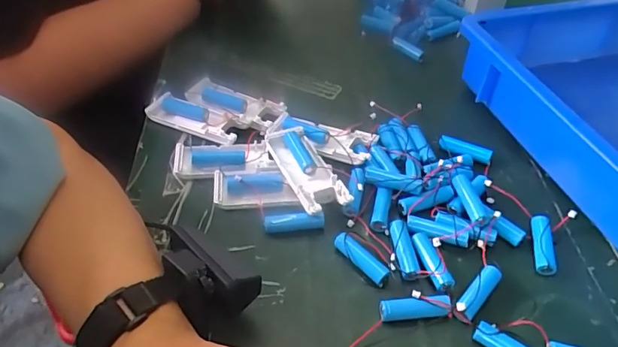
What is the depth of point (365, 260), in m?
0.356
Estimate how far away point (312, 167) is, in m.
0.408
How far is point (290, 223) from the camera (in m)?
0.378
